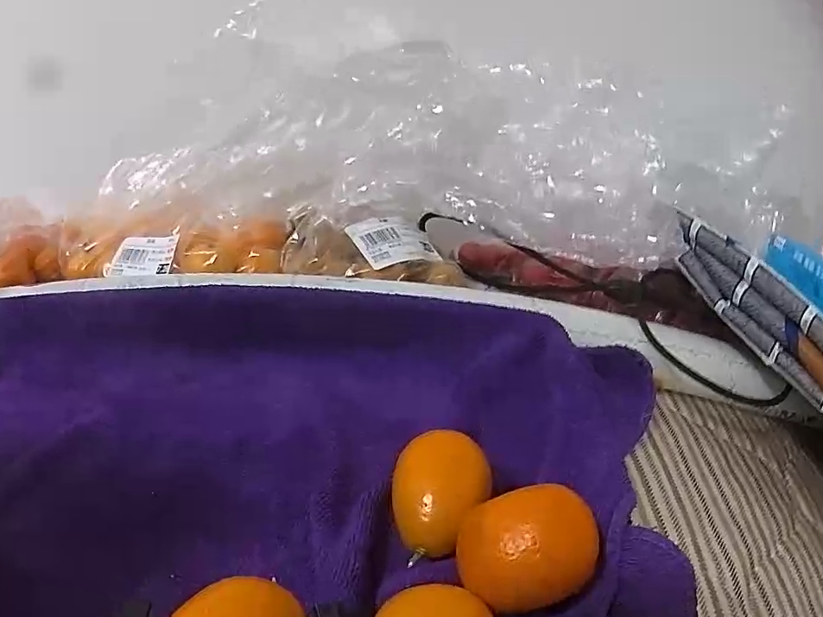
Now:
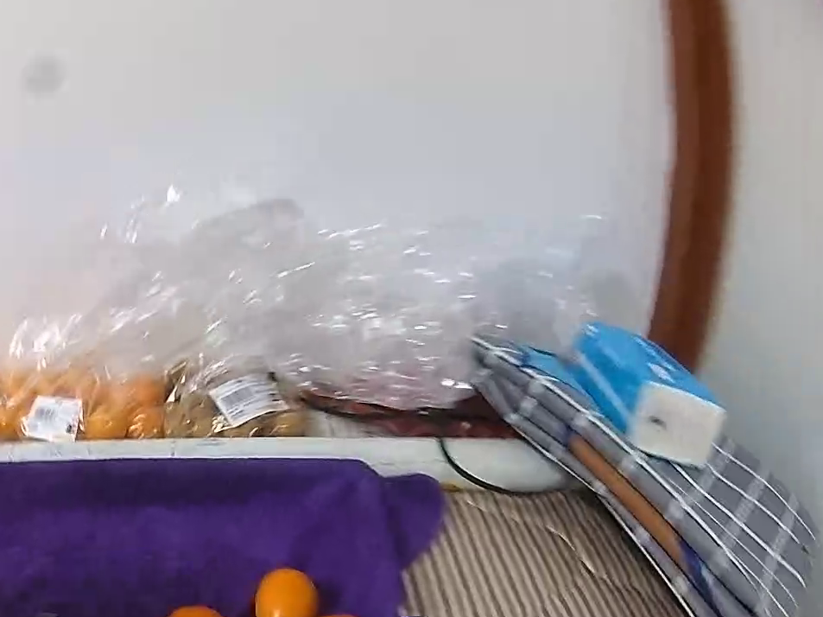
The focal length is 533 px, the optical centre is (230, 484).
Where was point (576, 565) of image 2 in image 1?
[794, 509]
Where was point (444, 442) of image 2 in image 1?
[643, 323]
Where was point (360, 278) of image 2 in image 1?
[528, 127]
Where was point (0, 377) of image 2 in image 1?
[84, 219]
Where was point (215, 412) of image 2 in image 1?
[351, 254]
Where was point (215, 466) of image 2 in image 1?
[351, 301]
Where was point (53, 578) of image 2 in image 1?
[107, 431]
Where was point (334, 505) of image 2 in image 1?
[518, 363]
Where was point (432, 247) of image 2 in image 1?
[612, 102]
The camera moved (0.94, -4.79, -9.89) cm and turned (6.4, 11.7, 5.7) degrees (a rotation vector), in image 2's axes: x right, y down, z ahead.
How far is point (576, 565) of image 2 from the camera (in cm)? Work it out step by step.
In image 1: (794, 509)
Lens distortion: too large to triangulate
Depth ≈ 29.2 cm
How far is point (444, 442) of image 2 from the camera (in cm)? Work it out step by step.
In image 1: (643, 323)
Lens distortion: too large to triangulate
Depth ≈ 34.8 cm
